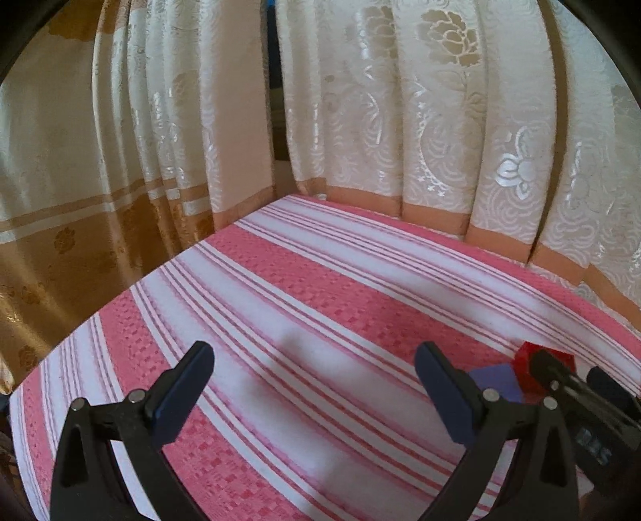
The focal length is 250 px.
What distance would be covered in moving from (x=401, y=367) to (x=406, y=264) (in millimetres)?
124

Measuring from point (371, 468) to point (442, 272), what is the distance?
0.658 ft

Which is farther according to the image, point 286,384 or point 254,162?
point 254,162

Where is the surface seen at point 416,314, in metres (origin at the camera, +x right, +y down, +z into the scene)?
(0.088, 0.035, 0.194)

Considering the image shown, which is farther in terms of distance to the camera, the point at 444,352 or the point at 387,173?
the point at 387,173

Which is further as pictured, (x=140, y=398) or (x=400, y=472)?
(x=400, y=472)

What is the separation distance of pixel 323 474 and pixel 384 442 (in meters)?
0.04

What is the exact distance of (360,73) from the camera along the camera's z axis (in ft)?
0.72

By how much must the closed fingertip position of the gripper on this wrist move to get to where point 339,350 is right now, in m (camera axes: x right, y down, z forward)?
(0.019, 0.022, 0.042)

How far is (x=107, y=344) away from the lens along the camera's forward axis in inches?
6.90

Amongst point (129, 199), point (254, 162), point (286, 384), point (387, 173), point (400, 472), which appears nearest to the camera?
point (400, 472)

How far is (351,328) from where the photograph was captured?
0.19m

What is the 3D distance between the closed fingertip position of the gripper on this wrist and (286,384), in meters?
0.05

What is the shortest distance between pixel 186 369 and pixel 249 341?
10.4cm

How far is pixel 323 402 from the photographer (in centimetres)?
14.2

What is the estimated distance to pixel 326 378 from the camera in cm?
15.6

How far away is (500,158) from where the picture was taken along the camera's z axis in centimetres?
18.4

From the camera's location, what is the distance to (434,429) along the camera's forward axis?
117mm

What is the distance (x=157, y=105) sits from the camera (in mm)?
438

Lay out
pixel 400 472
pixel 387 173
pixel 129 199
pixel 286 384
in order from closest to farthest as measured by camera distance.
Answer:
pixel 400 472 < pixel 286 384 < pixel 387 173 < pixel 129 199

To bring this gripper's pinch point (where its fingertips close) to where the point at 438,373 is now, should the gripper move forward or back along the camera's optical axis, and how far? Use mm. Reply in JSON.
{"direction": "back", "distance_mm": 48}

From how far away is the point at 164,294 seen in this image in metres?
0.23

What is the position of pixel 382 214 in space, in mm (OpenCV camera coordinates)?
(101, -86, 340)

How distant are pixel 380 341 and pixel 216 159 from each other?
29.0 cm

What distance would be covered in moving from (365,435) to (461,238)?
267mm

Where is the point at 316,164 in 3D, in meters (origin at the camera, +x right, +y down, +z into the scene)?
(0.005, -0.174, 0.366)

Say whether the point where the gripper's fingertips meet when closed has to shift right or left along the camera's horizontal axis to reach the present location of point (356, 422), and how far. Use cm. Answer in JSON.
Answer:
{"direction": "right", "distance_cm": 2.7}
